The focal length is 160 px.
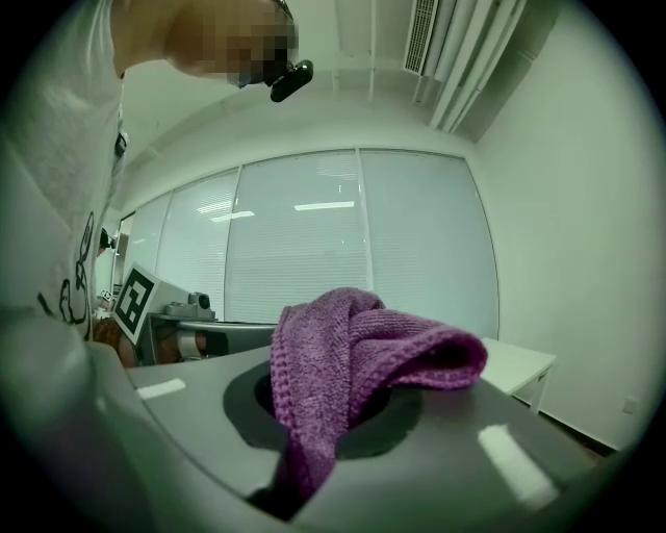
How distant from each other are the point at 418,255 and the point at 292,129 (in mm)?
1679

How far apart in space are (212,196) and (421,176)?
1960 millimetres

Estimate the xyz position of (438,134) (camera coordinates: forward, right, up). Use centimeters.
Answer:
(117.3, 113.7, 132.0)

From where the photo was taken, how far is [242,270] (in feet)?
3.73

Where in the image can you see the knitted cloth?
(354, 354)

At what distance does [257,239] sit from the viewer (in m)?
1.17

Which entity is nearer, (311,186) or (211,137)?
(311,186)

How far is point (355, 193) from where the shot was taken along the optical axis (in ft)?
3.77

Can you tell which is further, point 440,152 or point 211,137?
point 211,137

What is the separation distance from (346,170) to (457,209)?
38.81 inches

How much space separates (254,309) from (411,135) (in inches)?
82.59

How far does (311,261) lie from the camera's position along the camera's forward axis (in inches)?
43.16

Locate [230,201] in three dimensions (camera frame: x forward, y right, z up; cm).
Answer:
(124.6, -90.5, 54.6)

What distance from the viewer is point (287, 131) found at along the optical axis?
131.2cm

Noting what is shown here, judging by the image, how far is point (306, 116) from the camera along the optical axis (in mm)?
1334

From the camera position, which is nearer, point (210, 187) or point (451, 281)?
point (451, 281)

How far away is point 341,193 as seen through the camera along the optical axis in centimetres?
115.9

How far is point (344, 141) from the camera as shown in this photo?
123.1 cm
